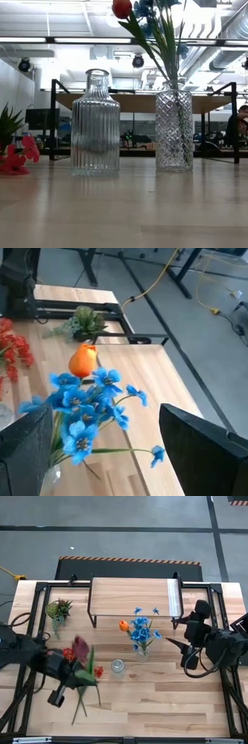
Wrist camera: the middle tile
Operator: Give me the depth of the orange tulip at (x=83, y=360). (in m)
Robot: 0.28
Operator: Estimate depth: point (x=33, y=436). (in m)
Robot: 0.07
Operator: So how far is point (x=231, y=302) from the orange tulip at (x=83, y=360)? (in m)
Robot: 3.90
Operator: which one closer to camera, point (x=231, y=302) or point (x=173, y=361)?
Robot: point (x=173, y=361)
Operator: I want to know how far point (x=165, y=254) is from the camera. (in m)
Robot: 3.83
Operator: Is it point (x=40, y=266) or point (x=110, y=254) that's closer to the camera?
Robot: point (x=40, y=266)
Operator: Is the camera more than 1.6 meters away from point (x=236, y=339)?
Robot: yes
